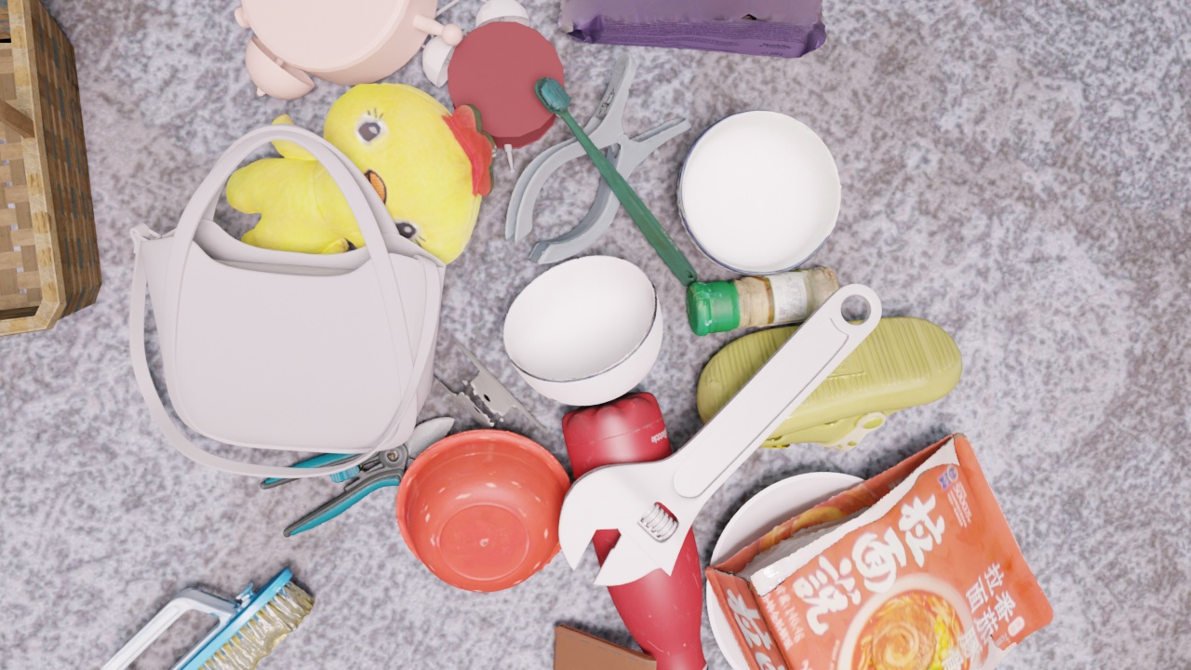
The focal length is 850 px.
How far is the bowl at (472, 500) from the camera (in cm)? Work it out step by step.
Endpoints: (396, 495), (565, 495)
Physical size ~ 12.0 cm
Apparent size = 565 - 396 = 169 px
Depth = focal length * physical size / apparent size = 850 * 12.0 / 169 = 60.4 cm
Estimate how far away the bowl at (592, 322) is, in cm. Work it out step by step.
Endpoints: (502, 331), (663, 331)
Physical size ~ 11.5 cm
Apparent size = 663 - 502 = 161 px
Depth = focal length * physical size / apparent size = 850 * 11.5 / 161 = 60.7 cm
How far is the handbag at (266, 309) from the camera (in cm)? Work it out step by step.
Endpoints: (286, 124), (286, 479)
Physical size ~ 22.9 cm
Apparent size = 479 - 124 = 355 px
Depth = focal length * physical size / apparent size = 850 * 22.9 / 355 = 54.8 cm
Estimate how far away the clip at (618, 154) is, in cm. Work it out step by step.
Endpoints: (635, 73), (504, 226)
Physical size ~ 15.0 cm
Apparent size = sqrt((635 - 504)**2 + (226 - 73)**2) = 201 px
Depth = focal length * physical size / apparent size = 850 * 15.0 / 201 = 63.4 cm
